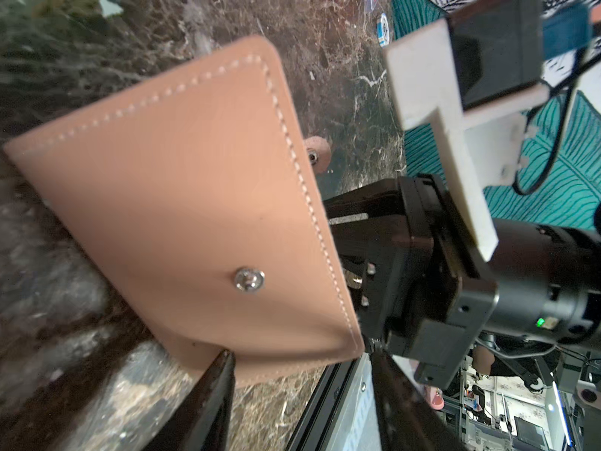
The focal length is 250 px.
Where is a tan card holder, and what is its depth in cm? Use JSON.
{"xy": [171, 174], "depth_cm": 6.4}
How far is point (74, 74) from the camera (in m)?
0.09
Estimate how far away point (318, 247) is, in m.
0.08
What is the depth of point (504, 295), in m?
0.12
